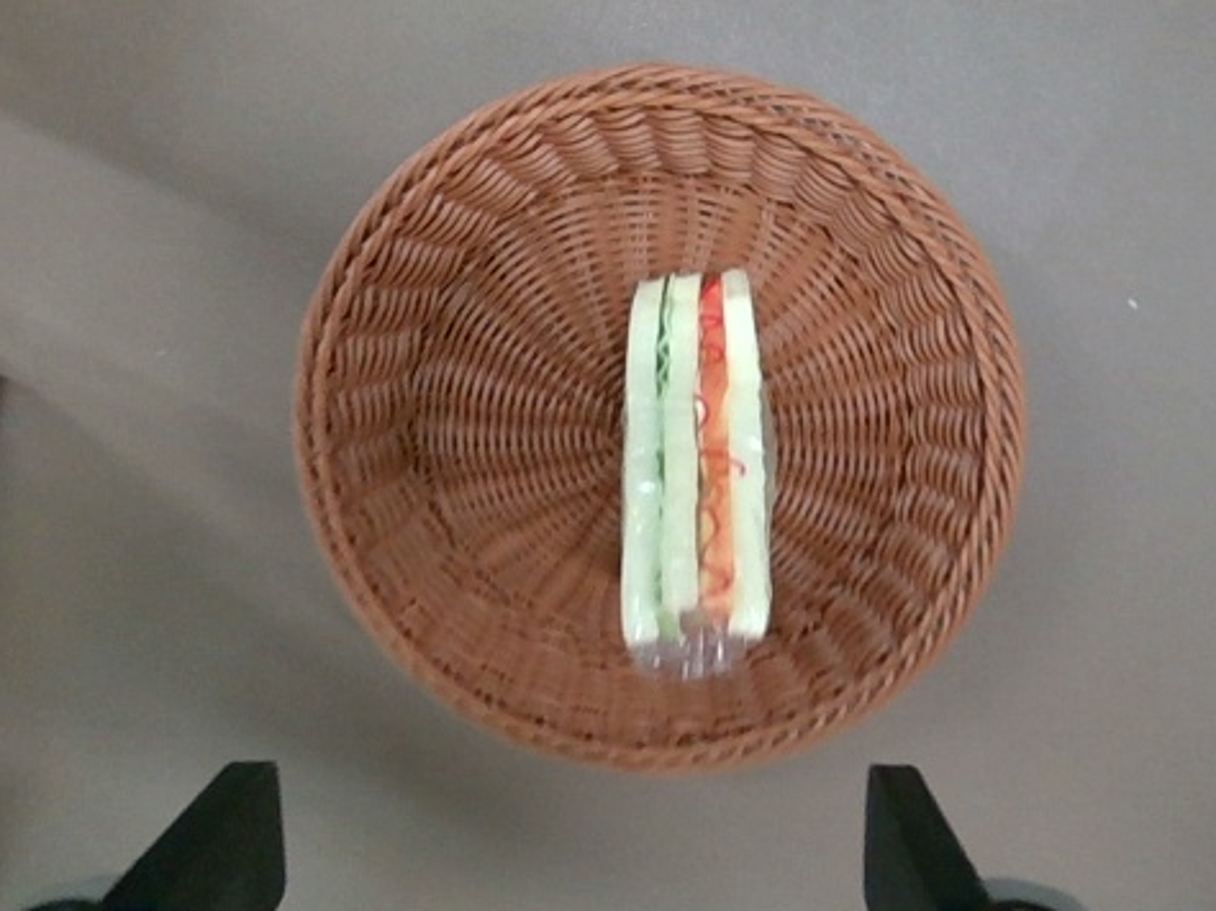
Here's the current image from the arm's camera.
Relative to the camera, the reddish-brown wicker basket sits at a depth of 43.5cm.
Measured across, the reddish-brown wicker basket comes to 28.9cm.
